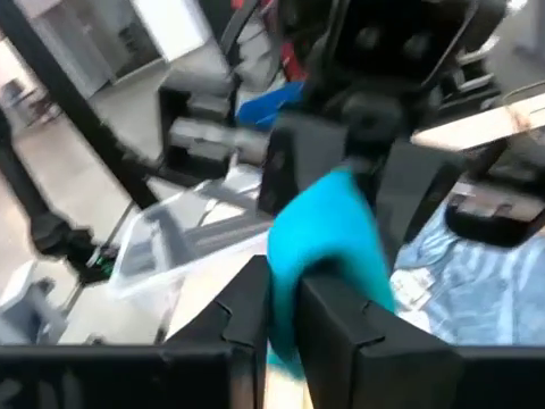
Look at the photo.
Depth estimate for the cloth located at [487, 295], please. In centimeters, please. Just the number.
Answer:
34.3
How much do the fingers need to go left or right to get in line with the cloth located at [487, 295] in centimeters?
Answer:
right: 22.3
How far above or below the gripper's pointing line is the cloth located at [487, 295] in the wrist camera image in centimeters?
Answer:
down: 14.4
